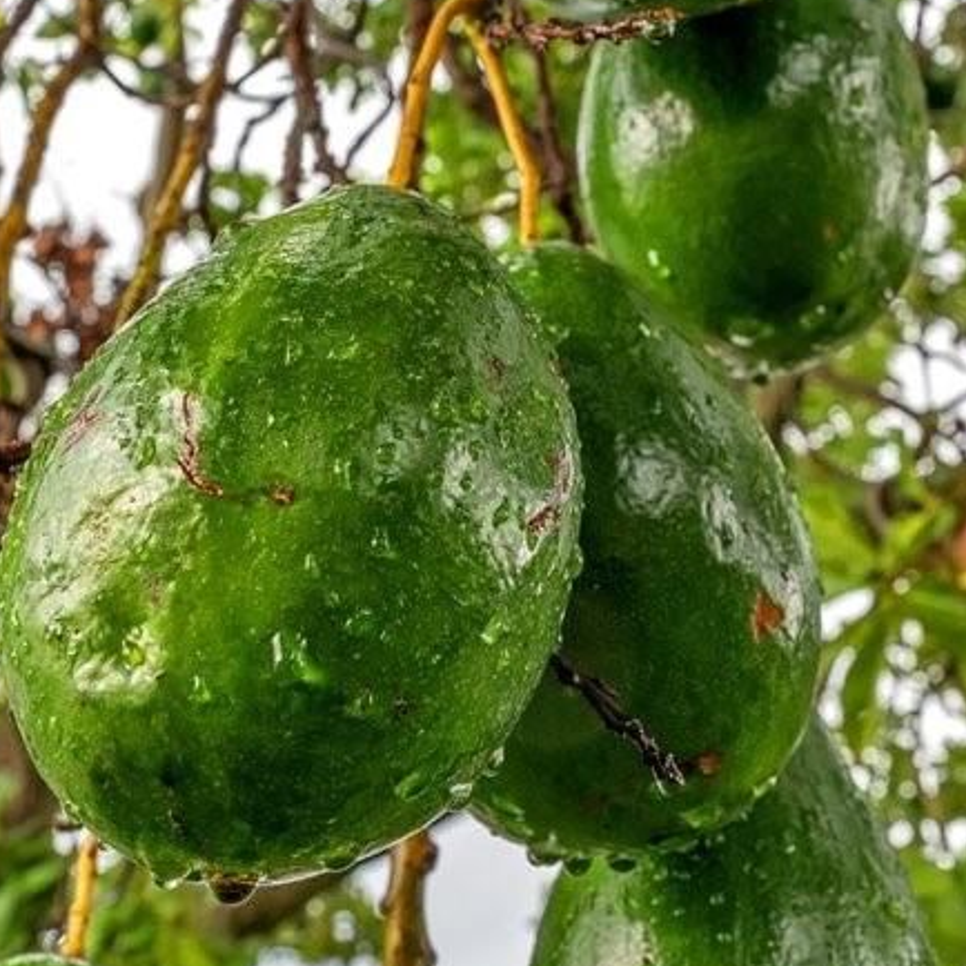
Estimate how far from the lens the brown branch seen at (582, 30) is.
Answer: 56.6 centimeters or so.
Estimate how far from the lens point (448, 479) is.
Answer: 51.3 centimeters or so.
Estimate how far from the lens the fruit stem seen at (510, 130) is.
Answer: 63.2 centimeters or so.
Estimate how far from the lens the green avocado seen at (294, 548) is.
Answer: 49.8 centimeters or so.
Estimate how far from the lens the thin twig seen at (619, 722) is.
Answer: 56.7 centimeters or so.
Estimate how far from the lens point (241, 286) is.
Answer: 54.4 centimeters or so.
